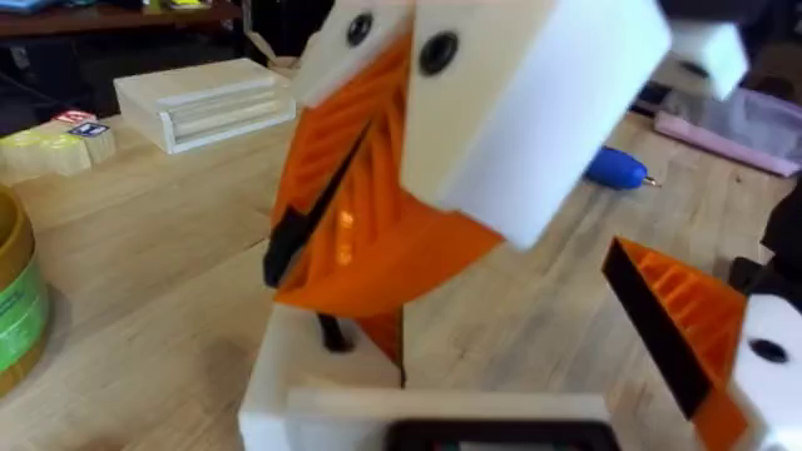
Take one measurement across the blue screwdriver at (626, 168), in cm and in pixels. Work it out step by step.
Actual span ≈ 4.4 cm
Edges: (618, 188), (631, 156)
Span in pixels = √((631 − 618)² + (188 − 156)²) = 35 px
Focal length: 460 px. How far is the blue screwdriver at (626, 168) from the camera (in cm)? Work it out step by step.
Distance = focal length × actual span ÷ span in pixels = 460 × 4.4 ÷ 35 = 57.8 cm
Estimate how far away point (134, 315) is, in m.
0.348
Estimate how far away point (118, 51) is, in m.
2.762
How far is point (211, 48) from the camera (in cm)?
306.4
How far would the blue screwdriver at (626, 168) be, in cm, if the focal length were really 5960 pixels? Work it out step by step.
Distance = focal length × actual span ÷ span in pixels = 5960 × 4.4 ÷ 35 = 749.3 cm
